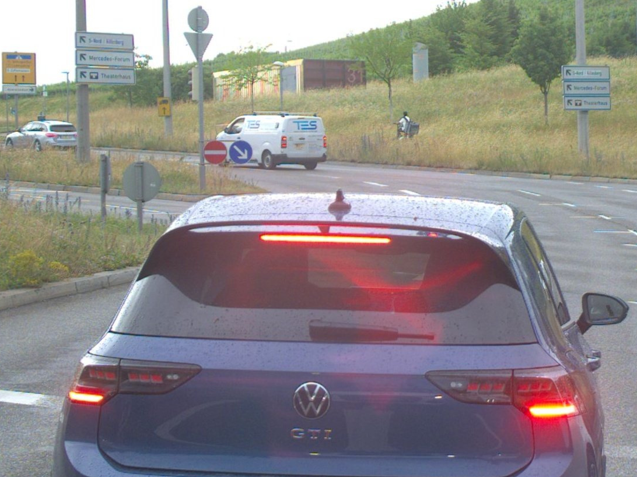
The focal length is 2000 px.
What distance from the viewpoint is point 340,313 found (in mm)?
5823

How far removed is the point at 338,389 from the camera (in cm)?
578

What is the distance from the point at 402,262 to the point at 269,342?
0.45 meters

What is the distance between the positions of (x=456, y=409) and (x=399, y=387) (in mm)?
178

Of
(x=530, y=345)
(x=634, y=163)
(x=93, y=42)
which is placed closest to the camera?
(x=530, y=345)

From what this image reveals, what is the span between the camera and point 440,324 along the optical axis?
5862 millimetres

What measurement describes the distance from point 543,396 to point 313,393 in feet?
2.19

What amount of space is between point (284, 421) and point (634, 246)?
26718mm

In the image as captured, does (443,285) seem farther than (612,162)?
No

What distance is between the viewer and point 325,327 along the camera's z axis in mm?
5744

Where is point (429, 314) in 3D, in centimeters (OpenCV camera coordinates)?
(32, 22, 583)

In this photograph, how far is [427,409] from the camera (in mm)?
5758

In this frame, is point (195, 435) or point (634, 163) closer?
point (195, 435)

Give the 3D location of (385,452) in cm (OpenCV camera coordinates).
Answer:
(19, 61, 574)

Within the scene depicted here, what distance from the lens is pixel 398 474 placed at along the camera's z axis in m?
5.74

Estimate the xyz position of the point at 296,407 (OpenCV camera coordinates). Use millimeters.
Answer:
(-63, 484, 5782)

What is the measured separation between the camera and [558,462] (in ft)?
18.6

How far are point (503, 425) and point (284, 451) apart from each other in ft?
2.10

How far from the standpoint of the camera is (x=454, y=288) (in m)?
5.91

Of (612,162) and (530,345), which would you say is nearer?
(530,345)

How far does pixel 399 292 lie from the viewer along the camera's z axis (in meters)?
5.77

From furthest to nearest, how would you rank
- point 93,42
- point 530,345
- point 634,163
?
point 634,163
point 93,42
point 530,345

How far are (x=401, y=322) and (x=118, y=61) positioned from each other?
180ft
